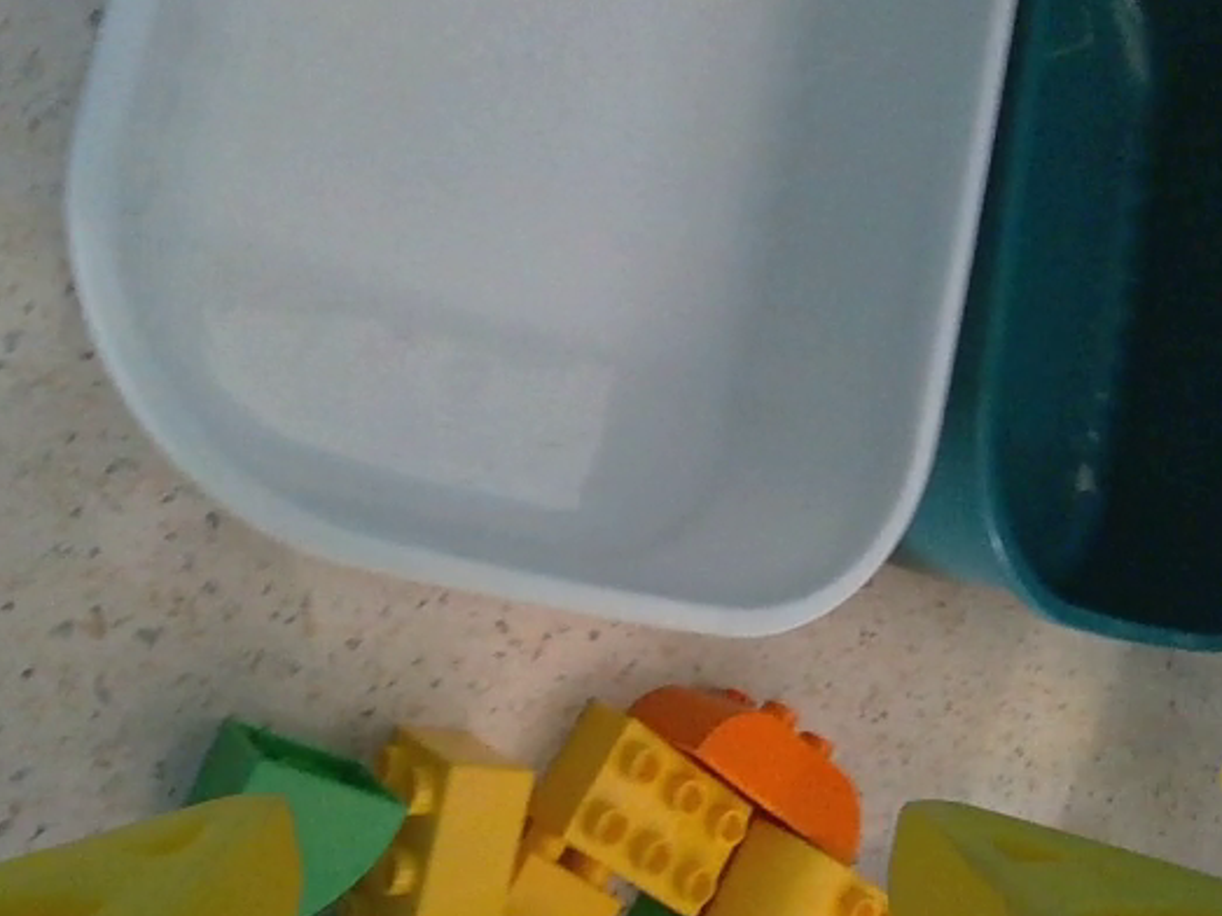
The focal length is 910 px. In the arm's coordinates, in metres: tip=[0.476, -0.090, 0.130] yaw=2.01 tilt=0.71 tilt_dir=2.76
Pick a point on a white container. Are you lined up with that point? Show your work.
White container: pixel (536, 302)
Spot straight below the gripper: (300, 666)
Offset right in the picture ≈ 0.054 m
Offset up in the picture ≈ 0.082 m
Picture right, in the arm's axes = (cos(yaw), sin(yaw)) = (cos(2.01), sin(2.01)) = (-0.425, 0.905)
Picture up, in the arm's axes = (-sin(yaw), cos(yaw)) = (-0.905, -0.425)
Move = offset right × picture right + offset up × picture up = 0.054 × (-0.425, 0.905) + 0.082 × (-0.905, -0.425) = (-0.097, 0.014) m
Goal = tip + move = (0.476, -0.090) + (-0.097, 0.014) = (0.379, -0.076) m
Distance to move = √((-0.097)² + 0.014²) = 0.098 m
Lined up (within 0.02 m)? 0.098 ≥ 0.02, so no
